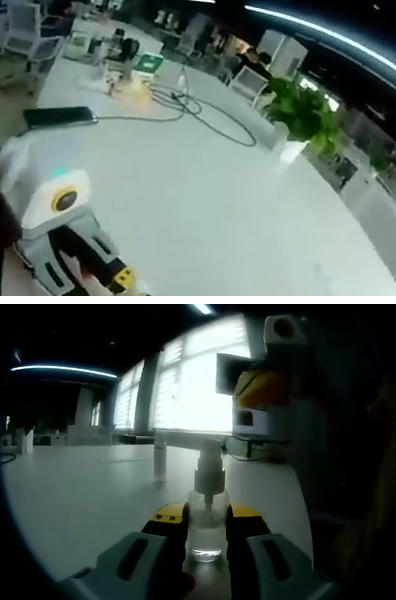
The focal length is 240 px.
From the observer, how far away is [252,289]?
1.054ft

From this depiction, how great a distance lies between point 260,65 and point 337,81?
2225 millimetres

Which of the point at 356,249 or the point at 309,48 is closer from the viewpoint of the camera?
the point at 356,249

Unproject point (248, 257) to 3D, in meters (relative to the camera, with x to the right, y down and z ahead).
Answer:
(0.092, 0.185, 0.377)

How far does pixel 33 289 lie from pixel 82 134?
0.338 metres

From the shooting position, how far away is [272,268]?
0.380m

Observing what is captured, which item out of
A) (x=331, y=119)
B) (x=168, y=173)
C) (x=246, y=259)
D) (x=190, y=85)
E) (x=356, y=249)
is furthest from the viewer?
(x=190, y=85)

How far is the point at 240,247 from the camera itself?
1.277 feet

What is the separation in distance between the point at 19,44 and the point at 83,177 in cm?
237.9

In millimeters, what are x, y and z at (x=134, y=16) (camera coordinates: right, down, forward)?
(-1219, -2938, 4508)

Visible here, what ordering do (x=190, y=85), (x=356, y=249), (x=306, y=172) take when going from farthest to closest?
1. (x=190, y=85)
2. (x=306, y=172)
3. (x=356, y=249)

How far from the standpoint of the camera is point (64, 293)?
0.144m

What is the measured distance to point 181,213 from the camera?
39.4cm

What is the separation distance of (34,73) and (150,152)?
7.511 feet

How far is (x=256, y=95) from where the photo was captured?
3.124 metres

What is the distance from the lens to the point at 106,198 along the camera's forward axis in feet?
1.119

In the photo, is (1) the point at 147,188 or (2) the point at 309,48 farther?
(2) the point at 309,48

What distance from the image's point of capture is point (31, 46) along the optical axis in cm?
164.9

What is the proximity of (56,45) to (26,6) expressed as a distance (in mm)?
596

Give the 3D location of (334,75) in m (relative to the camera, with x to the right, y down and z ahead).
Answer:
(2.748, -1.512, 4.015)

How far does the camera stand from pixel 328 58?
391.3 centimetres

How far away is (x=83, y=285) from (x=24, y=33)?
2.359m
